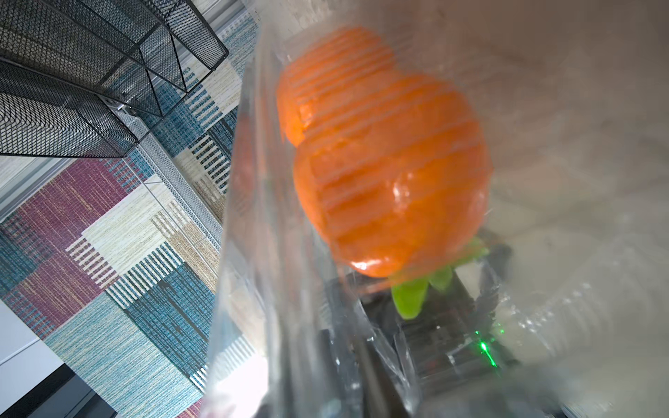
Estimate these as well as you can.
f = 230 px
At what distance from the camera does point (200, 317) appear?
around 661 mm

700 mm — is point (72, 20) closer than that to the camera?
yes

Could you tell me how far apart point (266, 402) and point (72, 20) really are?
around 587 mm

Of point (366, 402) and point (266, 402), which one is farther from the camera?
point (366, 402)

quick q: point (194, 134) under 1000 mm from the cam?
yes

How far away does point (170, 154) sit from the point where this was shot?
around 599 mm

